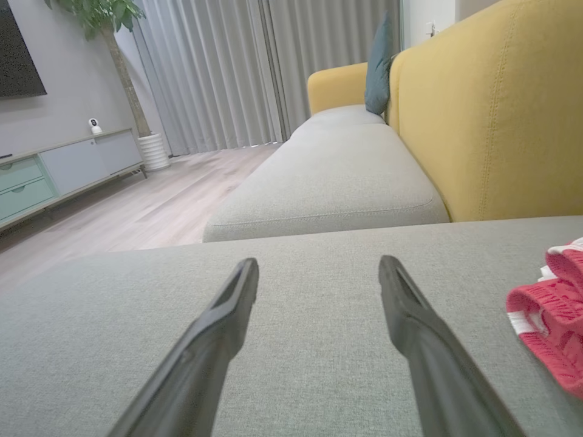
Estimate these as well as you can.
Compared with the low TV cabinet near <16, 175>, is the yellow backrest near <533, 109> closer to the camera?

yep

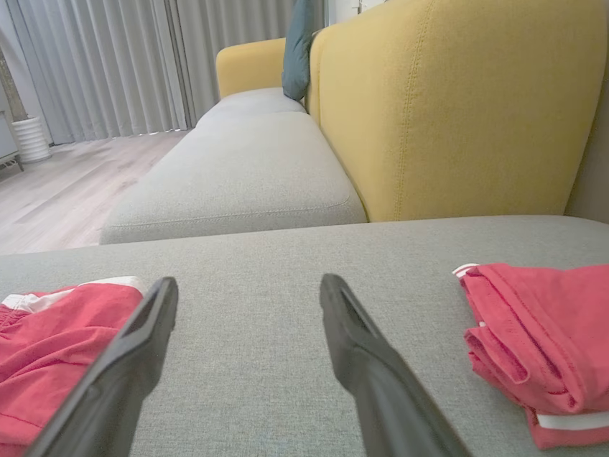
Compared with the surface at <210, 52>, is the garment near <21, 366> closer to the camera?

yep

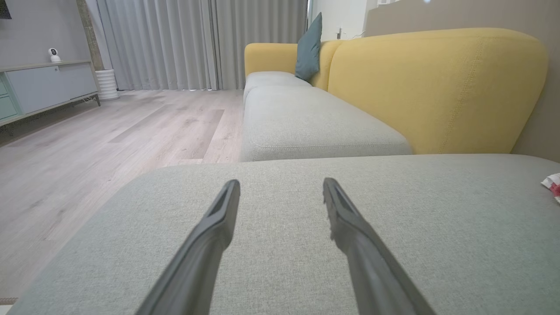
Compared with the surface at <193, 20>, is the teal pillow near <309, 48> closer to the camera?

yep

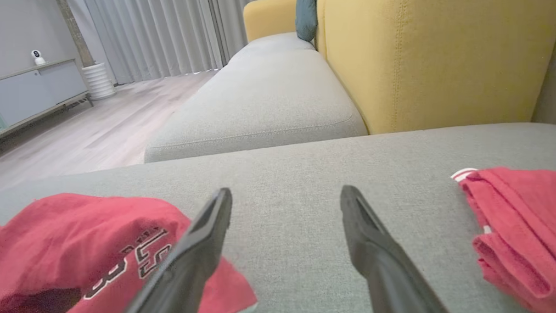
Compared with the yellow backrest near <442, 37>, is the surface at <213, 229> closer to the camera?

yep

